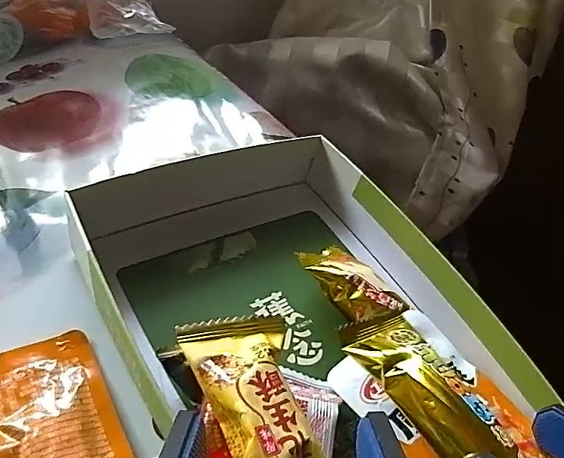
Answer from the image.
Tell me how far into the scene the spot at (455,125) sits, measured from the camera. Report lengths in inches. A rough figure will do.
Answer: 22
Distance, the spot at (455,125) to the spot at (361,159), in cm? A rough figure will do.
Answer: 13
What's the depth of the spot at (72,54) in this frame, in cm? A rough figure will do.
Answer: 37
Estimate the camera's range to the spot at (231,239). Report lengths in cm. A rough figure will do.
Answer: 23
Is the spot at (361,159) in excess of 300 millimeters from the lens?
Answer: Yes
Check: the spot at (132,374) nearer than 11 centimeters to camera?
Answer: No
